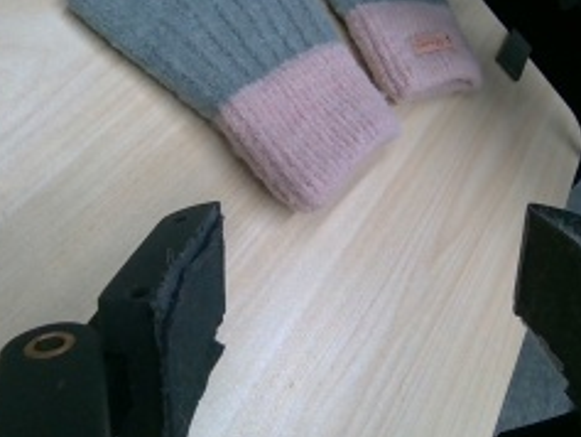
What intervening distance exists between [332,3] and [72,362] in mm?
232

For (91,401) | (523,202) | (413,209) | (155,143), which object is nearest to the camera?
(91,401)

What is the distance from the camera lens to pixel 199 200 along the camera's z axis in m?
0.195

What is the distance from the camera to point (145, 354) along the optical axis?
72mm

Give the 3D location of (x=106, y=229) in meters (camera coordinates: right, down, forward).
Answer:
(-0.058, 0.003, 0.174)

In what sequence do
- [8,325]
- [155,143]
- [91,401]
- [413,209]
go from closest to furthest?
[91,401] → [8,325] → [155,143] → [413,209]

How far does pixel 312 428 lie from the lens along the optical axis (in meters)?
0.188

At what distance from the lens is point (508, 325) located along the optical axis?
0.844ft

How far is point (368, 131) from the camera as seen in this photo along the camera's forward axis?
0.224m

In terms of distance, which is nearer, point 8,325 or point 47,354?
point 47,354

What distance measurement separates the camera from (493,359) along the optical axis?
0.245 metres

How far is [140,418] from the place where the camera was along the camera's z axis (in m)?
0.074

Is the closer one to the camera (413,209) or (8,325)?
(8,325)

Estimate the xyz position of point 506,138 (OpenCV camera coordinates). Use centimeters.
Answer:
(13.0, -4.8, 31.2)

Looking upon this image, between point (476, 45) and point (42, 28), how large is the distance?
0.253 meters

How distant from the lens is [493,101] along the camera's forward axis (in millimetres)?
318

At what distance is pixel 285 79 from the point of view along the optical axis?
0.214m

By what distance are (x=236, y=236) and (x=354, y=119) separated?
7.2 cm

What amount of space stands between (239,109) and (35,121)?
0.219 ft

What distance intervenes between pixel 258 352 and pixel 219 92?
95 mm

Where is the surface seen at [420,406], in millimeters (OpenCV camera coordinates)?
(53, 76, 215)

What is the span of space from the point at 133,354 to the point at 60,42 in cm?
15.1

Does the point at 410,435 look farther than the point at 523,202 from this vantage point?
No
